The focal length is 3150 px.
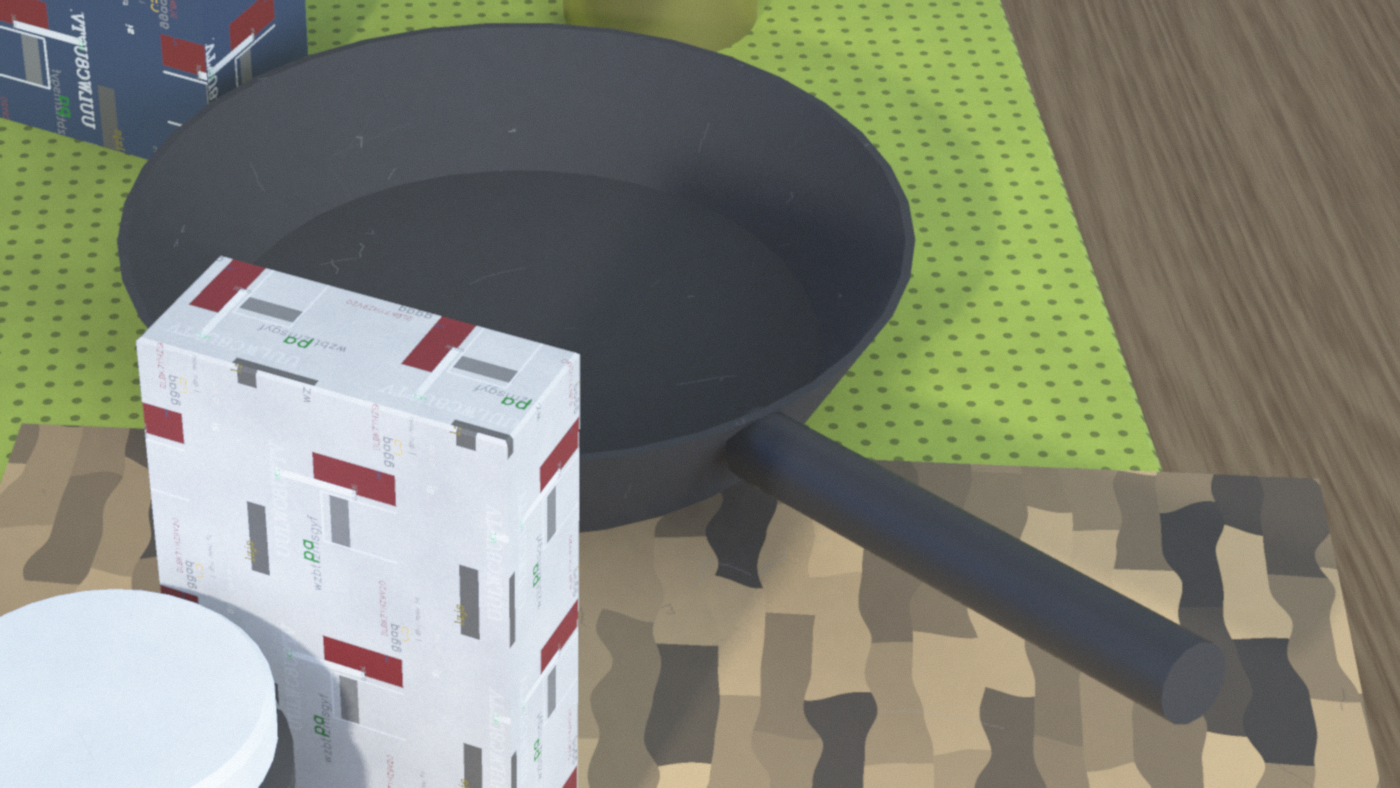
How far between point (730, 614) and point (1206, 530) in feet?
0.475

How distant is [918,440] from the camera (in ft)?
3.101

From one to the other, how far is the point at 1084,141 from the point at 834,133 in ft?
4.639

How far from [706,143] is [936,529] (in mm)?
254

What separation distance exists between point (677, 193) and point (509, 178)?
5.6 centimetres

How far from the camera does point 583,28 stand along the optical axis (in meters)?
1.047

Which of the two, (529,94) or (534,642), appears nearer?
(534,642)

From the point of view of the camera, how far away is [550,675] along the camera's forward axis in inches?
28.81

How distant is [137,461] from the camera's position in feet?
3.039

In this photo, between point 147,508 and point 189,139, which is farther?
point 189,139

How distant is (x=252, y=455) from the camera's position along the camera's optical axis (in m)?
0.699

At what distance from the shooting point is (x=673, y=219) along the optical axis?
103.0 centimetres

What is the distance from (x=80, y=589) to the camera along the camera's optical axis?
2.884ft

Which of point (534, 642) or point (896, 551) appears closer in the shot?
point (534, 642)

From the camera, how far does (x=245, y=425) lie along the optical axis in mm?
695

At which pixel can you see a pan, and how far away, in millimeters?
[632, 268], 1007 millimeters

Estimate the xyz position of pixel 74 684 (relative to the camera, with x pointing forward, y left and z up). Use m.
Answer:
(0.698, 0.139, -0.064)

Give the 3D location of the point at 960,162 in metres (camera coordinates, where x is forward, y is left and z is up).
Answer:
(1.071, -0.089, 0.079)
